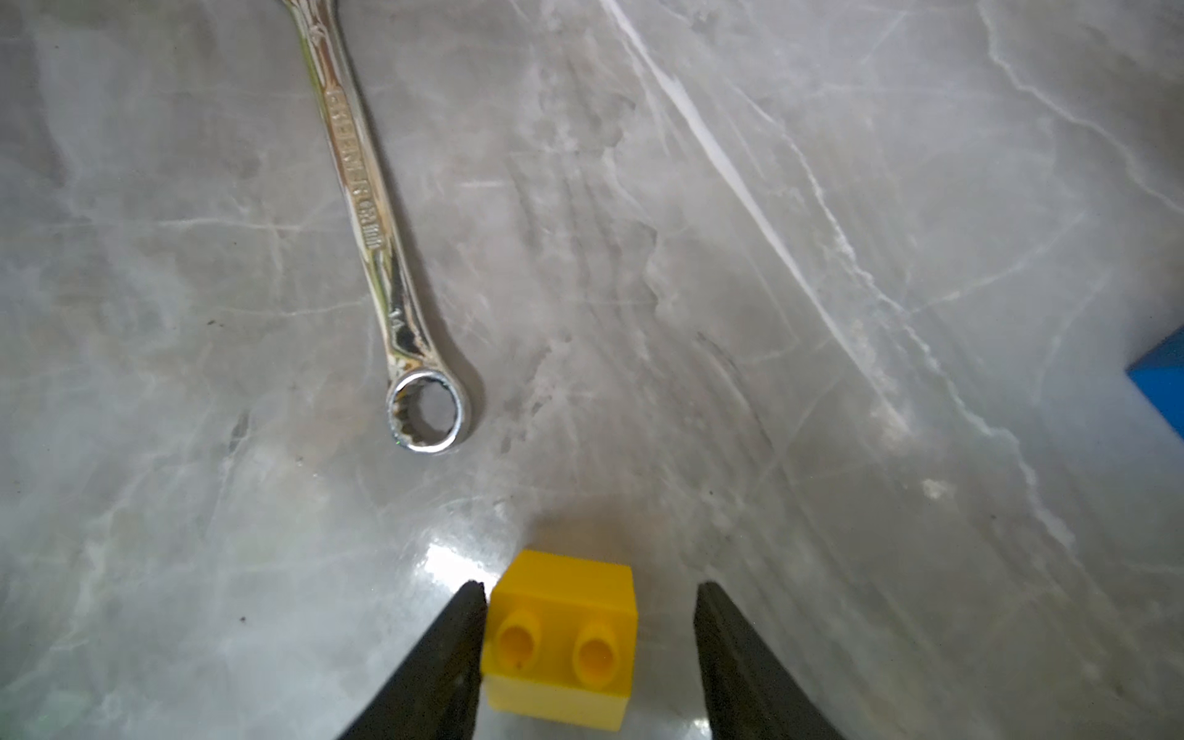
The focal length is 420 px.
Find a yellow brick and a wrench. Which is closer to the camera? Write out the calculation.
Yellow brick: at (561, 625), depth ≈ 8.6 cm
Wrench: at (417, 368), depth ≈ 11.5 cm
Depths: 8.6 < 11.5
Closer: yellow brick
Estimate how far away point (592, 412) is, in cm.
12.1
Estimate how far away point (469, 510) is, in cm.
11.9
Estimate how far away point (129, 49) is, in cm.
14.4
